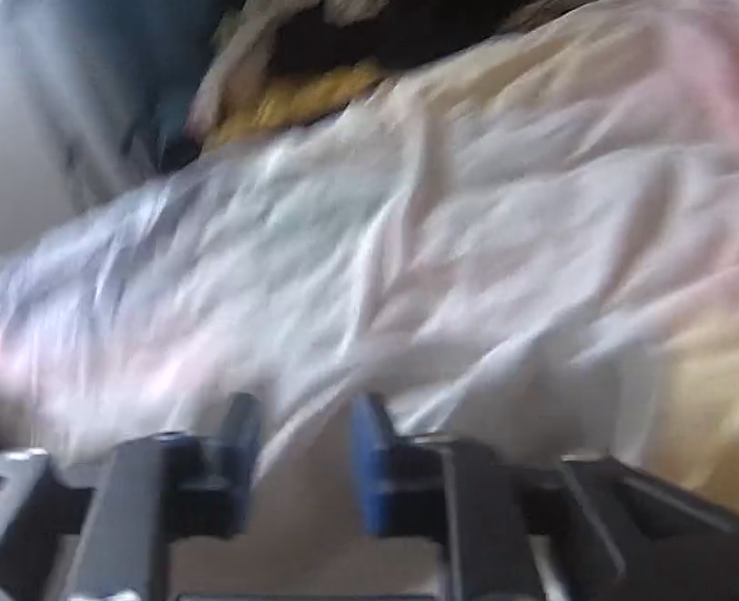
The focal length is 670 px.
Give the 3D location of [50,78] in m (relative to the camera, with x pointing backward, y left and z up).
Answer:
(-1.186, 0.626, 0.434)

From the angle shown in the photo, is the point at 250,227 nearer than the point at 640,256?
No

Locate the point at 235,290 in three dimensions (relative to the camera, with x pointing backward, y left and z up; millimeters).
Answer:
(-402, 80, 6)

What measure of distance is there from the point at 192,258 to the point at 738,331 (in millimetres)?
334

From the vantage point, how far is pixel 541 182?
388 mm

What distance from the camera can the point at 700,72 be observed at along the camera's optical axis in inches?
15.27

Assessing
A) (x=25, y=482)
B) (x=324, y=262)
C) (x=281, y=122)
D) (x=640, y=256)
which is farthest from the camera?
(x=281, y=122)

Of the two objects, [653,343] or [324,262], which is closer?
[653,343]

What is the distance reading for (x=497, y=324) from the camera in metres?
0.310

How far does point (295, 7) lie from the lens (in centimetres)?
116.5

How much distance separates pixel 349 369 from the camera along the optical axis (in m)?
0.308

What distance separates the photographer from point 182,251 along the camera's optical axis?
0.451m

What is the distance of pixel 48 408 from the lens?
359 mm

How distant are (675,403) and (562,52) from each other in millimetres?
327

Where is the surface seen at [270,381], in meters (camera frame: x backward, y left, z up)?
(-0.322, 0.047, -0.039)

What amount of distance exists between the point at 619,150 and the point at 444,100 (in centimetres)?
14.7

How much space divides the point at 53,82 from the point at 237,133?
0.438m

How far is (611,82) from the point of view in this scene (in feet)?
1.397

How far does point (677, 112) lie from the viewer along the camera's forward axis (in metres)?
0.381

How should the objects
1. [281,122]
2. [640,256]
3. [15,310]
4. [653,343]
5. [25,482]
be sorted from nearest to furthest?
[25,482] → [653,343] → [640,256] → [15,310] → [281,122]

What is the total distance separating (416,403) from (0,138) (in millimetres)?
1566

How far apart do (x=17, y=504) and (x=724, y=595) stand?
78mm
